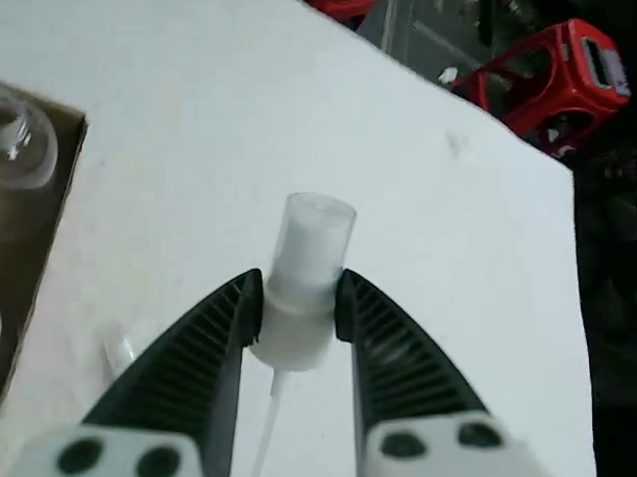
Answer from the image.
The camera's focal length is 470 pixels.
Q: distance between point (x=466, y=247) and point (x=332, y=142) (mm)? Answer: 160
Any idea how far point (x=148, y=151) is from point (x=499, y=243) (mm)? Answer: 330
which one closer to camera, point (x=148, y=151) or point (x=466, y=247)? Answer: point (x=148, y=151)
Compute the depth of point (x=332, y=142) in camera coordinates. In mm, please. Answer: 396
camera to point (x=499, y=243) distance pls
In mm, please. Answer: 459
Depth order question: does point (x=2, y=186) come after point (x=447, y=320) going away from the camera? Answer: Nope.
Point (x=2, y=186) and point (x=557, y=390): distance (mm)? Answer: 468
